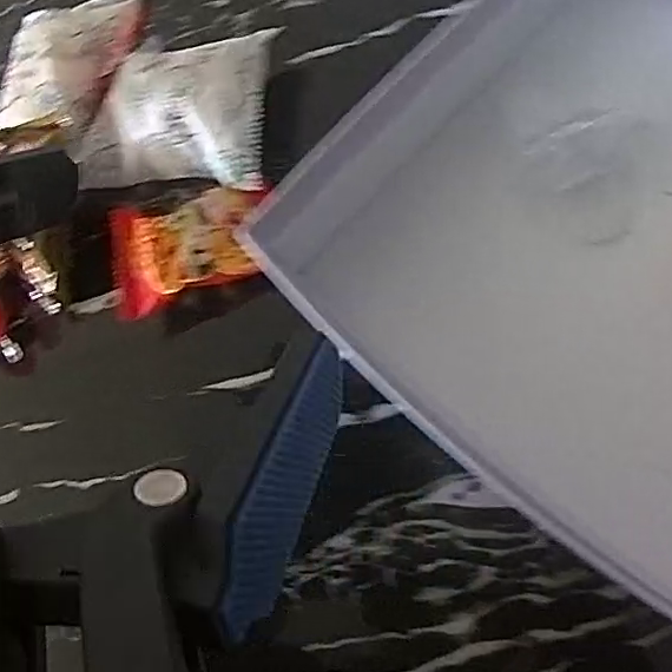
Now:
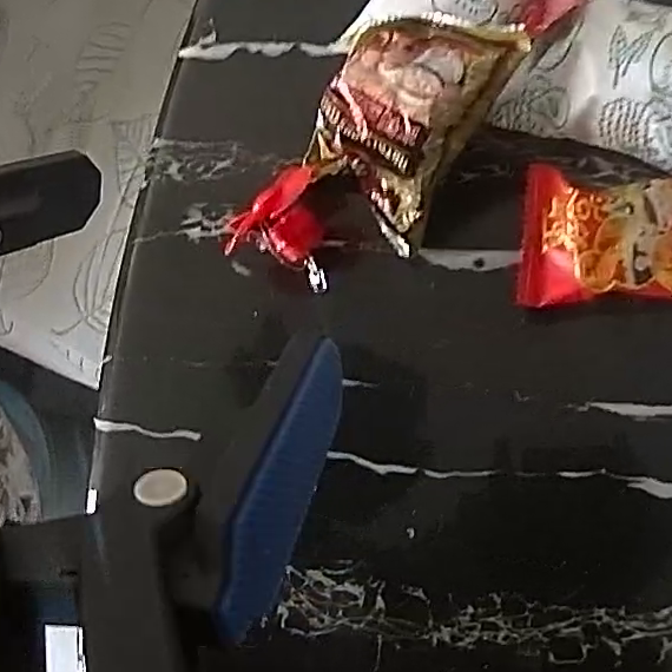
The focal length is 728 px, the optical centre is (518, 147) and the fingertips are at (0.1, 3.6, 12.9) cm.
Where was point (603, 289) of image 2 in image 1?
[175, 289]
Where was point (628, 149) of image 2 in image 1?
[188, 172]
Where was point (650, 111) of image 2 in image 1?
[174, 136]
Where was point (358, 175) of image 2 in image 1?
[14, 263]
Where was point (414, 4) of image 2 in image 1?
[15, 118]
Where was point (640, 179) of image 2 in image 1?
[200, 193]
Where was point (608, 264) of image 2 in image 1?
[174, 268]
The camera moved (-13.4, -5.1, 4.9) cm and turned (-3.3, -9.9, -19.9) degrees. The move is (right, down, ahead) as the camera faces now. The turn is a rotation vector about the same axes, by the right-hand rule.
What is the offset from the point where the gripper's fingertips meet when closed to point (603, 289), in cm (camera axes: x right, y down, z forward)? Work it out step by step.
Match in image 1: (175, 289)
Lens distortion: too large to triangulate
Depth ≈ 25.1 cm
Right of the camera = (x - centre x) × depth / focal length = (603 - 518) × 25.1 / 728 = 2.9 cm
Down from the camera = (y - centre y) × depth / focal length = (289 - 147) × 25.1 / 728 = 4.9 cm
Offset = (right, down, depth) - fingertips = (2.9, 4.9, 25.1) - (0.1, 3.6, 12.9) = (2.8, 1.3, 12.2) cm
Would closing now pinch that exact spot? no
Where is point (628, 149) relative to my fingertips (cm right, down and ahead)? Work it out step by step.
Match in image 1: (188, 172)
Lens distortion: too large to triangulate
Depth ≈ 28.7 cm
Right of the camera = (x - centre x) × depth / focal length = (628 - 518) × 28.7 / 728 = 4.3 cm
Down from the camera = (y - centre y) × depth / focal length = (149 - 147) × 28.7 / 728 = 0.1 cm
Offset = (right, down, depth) - fingertips = (4.3, 0.1, 28.7) - (0.1, 3.6, 12.9) = (4.2, -3.5, 15.8) cm
Would closing now pinch that exact spot? no
